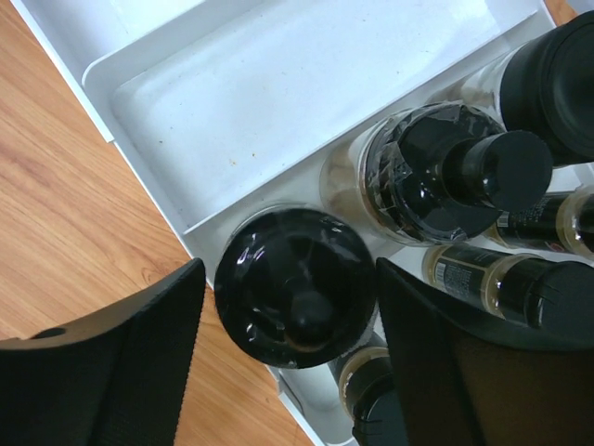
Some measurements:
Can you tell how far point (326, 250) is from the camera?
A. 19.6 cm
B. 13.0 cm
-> B.
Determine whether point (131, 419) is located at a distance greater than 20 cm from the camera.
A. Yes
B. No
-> B.
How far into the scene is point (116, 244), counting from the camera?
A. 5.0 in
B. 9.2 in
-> B.
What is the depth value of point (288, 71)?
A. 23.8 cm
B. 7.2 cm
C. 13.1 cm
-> A.
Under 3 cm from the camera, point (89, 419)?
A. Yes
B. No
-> B.
